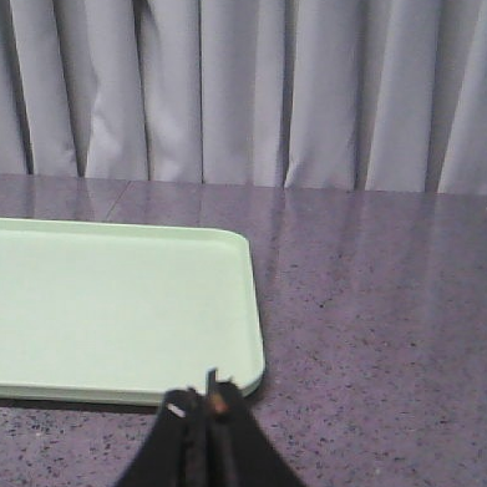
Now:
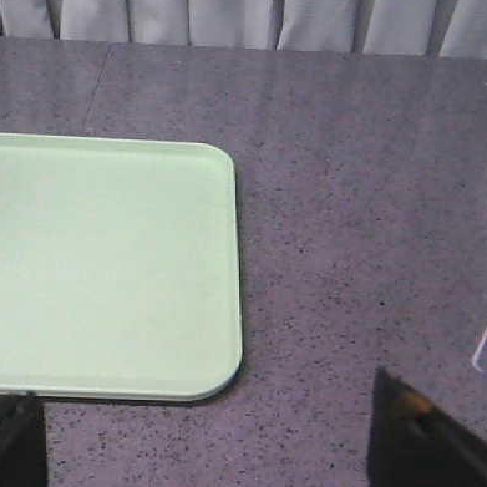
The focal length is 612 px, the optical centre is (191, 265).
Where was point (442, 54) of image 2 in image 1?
[441, 190]
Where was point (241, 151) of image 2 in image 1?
[254, 242]
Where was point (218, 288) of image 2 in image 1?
[236, 328]
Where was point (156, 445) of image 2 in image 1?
hidden
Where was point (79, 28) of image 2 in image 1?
[102, 167]
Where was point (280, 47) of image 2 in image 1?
[288, 185]
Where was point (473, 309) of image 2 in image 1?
out of view
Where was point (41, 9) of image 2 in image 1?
[70, 151]
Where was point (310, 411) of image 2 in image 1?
[346, 425]
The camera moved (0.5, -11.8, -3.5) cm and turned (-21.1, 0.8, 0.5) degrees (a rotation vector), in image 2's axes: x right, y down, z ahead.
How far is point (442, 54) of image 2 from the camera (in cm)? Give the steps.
Match in image 1: (441, 190)
Lens distortion: small
With the camera's turn undone = (441, 190) rotated by (21.1, -0.8, -0.5) degrees = (460, -63)
Parallax in y = -63 - 54 = -117 px
Pixels from centre = -63 - 265 = -328 px
Depth = (focal length * move down - pixels from centre * move ahead) / parallax = (612 * (-11.8) - (-328) * (-3.5)) / (-117) = (-7221.6 - 1148) / (-117) = -8369.6 / (-117) = 71.5 cm
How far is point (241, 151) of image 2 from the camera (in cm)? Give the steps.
Match in image 1: (254, 242)
Lens distortion: small
With the camera's turn undone = (254, 242) rotated by (21.1, -0.8, -0.5) degrees = (249, 2)
Parallax in y = 2 - 151 = -149 px
Pixels from centre = 2 - 265 = -263 px
Depth = (focal length * move down - pixels from centre * move ahead) / parallax = (612 * (-11.8) - (-263) * (-3.5)) / (-149) = (-7221.6 - 920.5) / (-149) = -8142.1 / (-149) = 54.6 cm
